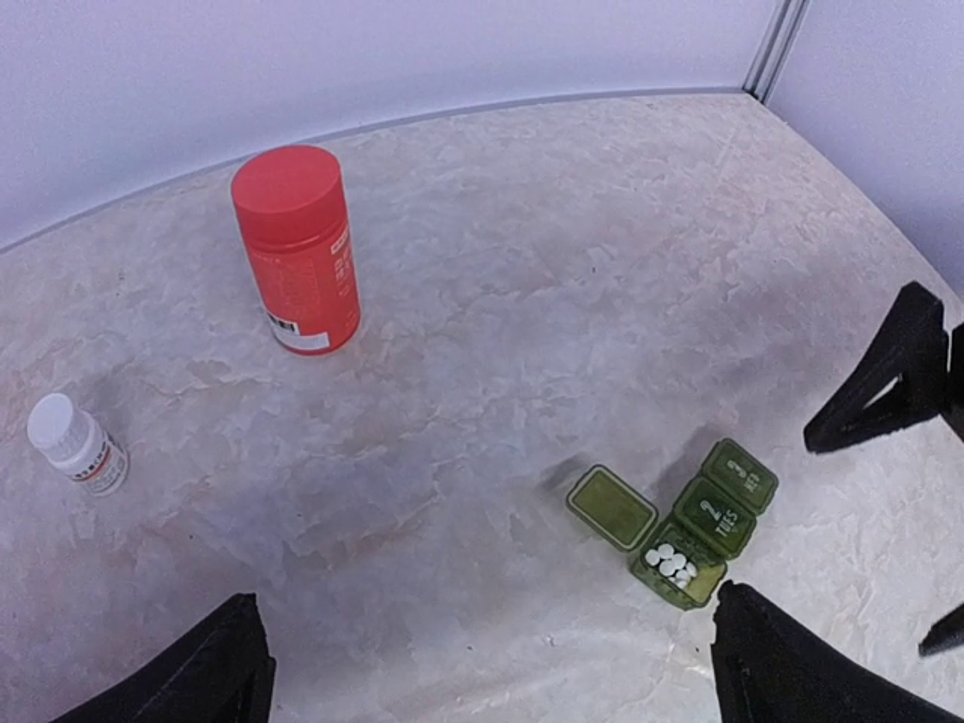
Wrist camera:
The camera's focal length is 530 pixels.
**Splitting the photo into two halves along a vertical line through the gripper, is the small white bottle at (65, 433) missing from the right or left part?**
right

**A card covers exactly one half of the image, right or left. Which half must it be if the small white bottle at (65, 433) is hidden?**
left

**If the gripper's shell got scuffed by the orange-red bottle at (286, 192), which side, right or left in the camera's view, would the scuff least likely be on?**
right

